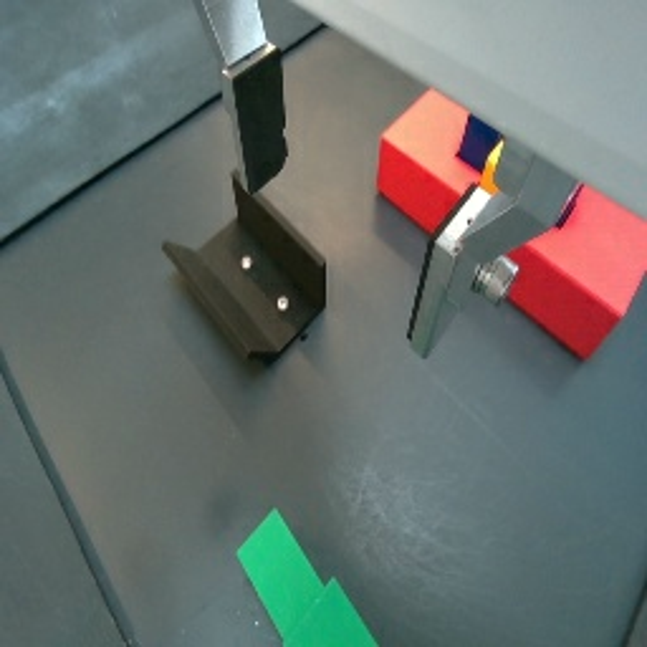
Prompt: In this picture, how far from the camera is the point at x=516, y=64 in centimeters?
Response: Approximately 6.1 cm.

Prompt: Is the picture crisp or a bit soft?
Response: A bit soft and low-resolution

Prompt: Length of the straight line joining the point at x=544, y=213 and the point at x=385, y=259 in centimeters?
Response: About 30.0 cm apart.

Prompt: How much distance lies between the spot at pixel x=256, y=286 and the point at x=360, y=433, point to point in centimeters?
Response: Somewhere around 13.8 cm.

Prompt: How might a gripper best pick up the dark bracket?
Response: Grip one of its upright walls

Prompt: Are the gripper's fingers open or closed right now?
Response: The gripper's fingers are open, with a wide gap between them.

